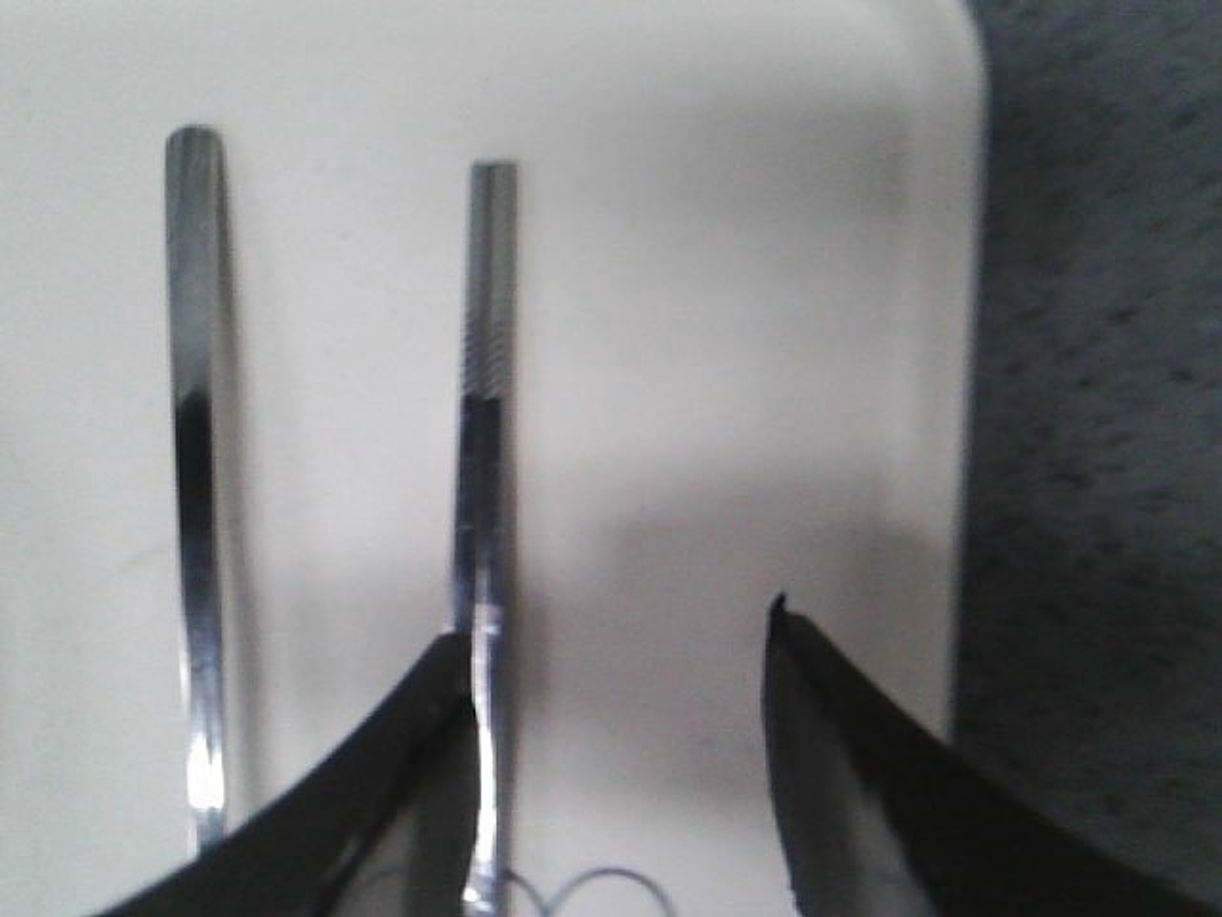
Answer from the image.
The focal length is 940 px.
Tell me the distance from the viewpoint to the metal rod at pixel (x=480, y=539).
About 163 mm

